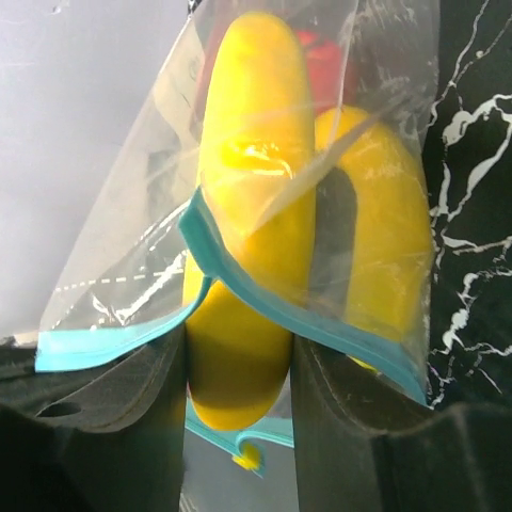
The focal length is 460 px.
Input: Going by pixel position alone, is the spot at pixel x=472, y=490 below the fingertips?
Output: Yes.
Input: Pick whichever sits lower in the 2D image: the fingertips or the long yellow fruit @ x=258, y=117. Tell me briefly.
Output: In the 2D image, the fingertips appear lower than the long yellow fruit @ x=258, y=117.
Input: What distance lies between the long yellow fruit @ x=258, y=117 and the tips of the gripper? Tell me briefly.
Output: Close to 63mm.
